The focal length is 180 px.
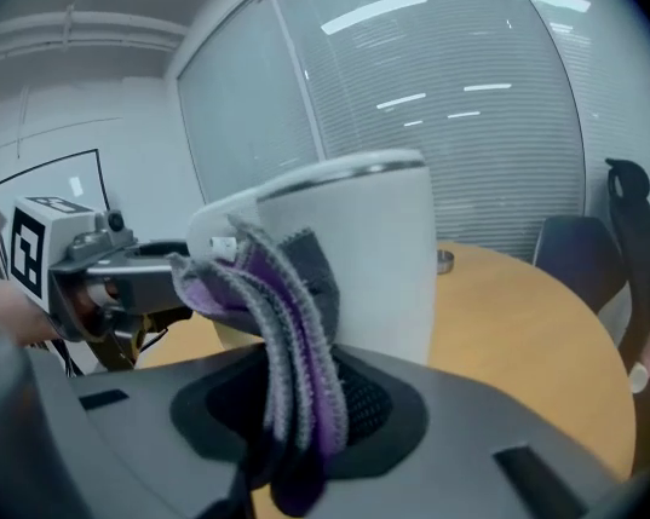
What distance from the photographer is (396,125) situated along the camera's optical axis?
56.7cm

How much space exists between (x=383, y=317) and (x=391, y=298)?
13mm

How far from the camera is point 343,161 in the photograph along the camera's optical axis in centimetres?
8.0

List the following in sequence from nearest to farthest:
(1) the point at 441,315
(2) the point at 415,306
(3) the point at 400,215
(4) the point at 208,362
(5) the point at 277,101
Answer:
1. (4) the point at 208,362
2. (3) the point at 400,215
3. (2) the point at 415,306
4. (1) the point at 441,315
5. (5) the point at 277,101

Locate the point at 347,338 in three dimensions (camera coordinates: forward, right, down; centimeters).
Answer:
(10.6, 1.4, 4.7)

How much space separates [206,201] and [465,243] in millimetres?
1640

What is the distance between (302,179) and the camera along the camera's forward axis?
0.082m

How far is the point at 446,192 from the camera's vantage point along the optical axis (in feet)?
1.960

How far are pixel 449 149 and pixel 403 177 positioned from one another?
0.689 meters

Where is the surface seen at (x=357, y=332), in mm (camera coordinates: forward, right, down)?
(105, 20, 43)

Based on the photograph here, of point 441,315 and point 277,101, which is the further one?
point 277,101

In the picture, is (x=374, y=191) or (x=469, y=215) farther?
(x=469, y=215)

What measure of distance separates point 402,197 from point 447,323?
300 mm

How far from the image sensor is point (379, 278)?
97 millimetres

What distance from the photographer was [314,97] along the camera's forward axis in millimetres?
631

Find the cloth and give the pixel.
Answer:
[280,304]

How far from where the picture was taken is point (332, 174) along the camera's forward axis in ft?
0.261

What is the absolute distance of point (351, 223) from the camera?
0.086m
